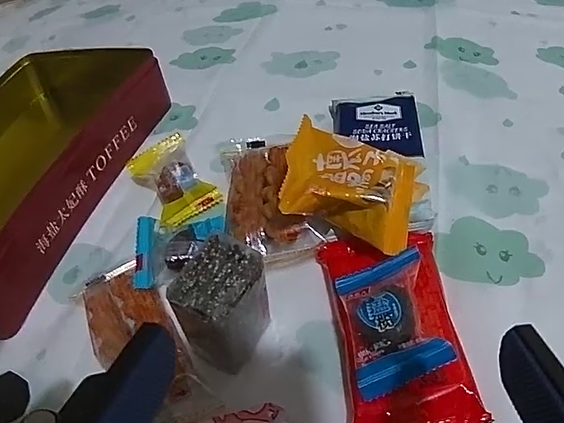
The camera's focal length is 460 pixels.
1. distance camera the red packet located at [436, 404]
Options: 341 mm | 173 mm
173 mm
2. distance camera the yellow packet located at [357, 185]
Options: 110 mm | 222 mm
222 mm
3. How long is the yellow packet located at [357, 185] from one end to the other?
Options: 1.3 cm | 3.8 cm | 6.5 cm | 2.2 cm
6.5 cm
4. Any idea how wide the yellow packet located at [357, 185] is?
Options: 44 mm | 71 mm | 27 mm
44 mm
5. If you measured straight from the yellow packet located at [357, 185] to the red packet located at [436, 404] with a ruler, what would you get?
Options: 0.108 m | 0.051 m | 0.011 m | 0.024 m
0.108 m
